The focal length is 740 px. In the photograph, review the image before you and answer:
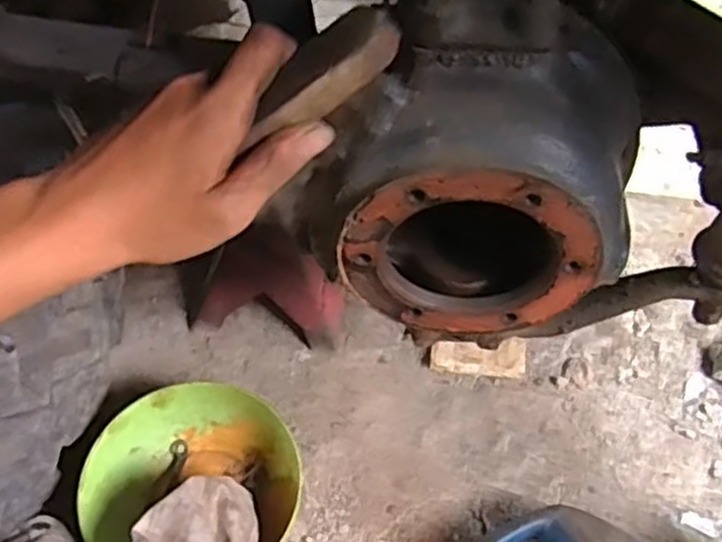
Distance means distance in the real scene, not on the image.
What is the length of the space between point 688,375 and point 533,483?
21.8 centimetres

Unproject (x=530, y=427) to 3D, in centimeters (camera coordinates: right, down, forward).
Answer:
(17.8, 16.4, 75.7)

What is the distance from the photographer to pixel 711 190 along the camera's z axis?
1.464 feet

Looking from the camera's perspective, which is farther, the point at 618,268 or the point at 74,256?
the point at 618,268

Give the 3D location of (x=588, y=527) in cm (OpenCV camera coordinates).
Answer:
(20.3, 22.9, 63.9)

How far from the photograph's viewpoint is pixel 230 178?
1.134 ft

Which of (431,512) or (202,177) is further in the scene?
(431,512)

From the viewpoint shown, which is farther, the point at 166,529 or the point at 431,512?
the point at 431,512

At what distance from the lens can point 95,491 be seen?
658 mm

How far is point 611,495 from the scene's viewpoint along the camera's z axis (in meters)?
0.718

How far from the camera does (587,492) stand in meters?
0.721

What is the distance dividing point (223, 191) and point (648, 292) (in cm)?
27.6

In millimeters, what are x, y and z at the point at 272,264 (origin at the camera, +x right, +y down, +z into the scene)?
(-93, -6, 774)

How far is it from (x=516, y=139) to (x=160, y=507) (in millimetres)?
434

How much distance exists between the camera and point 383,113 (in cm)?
36.3

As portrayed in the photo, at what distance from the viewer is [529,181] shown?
1.180 ft

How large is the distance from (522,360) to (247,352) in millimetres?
303

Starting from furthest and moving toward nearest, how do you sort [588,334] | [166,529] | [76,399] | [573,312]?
[588,334], [76,399], [166,529], [573,312]

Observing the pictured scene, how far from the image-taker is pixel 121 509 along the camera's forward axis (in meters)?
0.704

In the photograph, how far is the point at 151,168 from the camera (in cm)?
33.8

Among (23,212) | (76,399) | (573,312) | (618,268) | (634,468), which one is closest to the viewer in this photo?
(23,212)

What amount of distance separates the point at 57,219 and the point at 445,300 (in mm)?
223

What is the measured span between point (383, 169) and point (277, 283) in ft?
1.400
